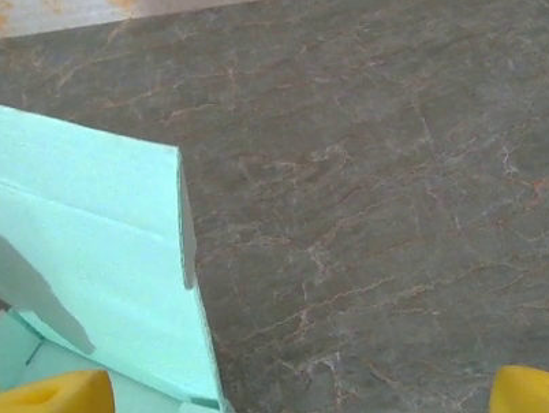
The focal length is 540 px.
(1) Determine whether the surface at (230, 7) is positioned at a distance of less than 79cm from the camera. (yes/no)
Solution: yes
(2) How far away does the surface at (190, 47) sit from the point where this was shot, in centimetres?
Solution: 50.2cm
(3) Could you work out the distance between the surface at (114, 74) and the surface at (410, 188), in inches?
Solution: 11.8in
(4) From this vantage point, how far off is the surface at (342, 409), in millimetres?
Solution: 282mm
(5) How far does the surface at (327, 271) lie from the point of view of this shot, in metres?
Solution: 0.333m
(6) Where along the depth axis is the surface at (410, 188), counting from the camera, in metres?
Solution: 0.357m
